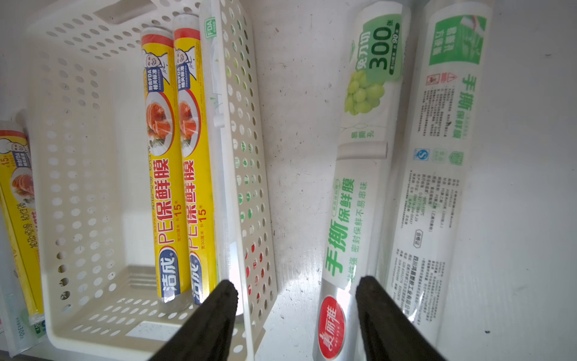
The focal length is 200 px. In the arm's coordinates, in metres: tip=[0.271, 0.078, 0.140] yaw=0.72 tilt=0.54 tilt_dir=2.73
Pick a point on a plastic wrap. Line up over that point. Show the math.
Plastic wrap: pixel (159, 187)
Where the gripper would land: (320, 229)
Gap right in the image ≈ -0.183 m
Gap up in the image ≈ 0.043 m
Image right, in the arm's axes = (cos(yaw), sin(yaw)) = (cos(0.72), sin(0.72)) = (0.752, 0.659)
Image up, in the arm's axes = (-sin(yaw), cos(yaw)) = (-0.659, 0.752)
Move = gap right × image right + gap up × image up = -0.183 × (0.752, 0.659) + 0.043 × (-0.659, 0.752) = (-0.166, -0.088) m
Target = tip + move = (0.271, 0.078) + (-0.166, -0.088) = (0.105, -0.010) m
Length of the move = √((-0.166)² + (-0.088)²) = 0.188 m
Lined up before the move (within 0.02 m)? 0.188 ≥ 0.02, so no
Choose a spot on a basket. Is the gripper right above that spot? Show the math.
Basket: pixel (247, 156)
Where the gripper would land: (320, 229)
Gap right in the image ≈ -0.062 m
Gap up in the image ≈ 0.072 m
Image right, in the arm's axes = (cos(yaw), sin(yaw)) = (cos(0.72), sin(0.72)) = (0.752, 0.659)
Image up, in the arm's axes = (-sin(yaw), cos(yaw)) = (-0.659, 0.752)
Move = gap right × image right + gap up × image up = -0.062 × (0.752, 0.659) + 0.072 × (-0.659, 0.752) = (-0.094, 0.013) m
Target = tip + move = (0.271, 0.078) + (-0.094, 0.013) = (0.177, 0.091) m
Length of the move = √((-0.094)² + 0.013²) = 0.095 m
Lined up (within 0.02 m)? 0.095 ≥ 0.02, so no
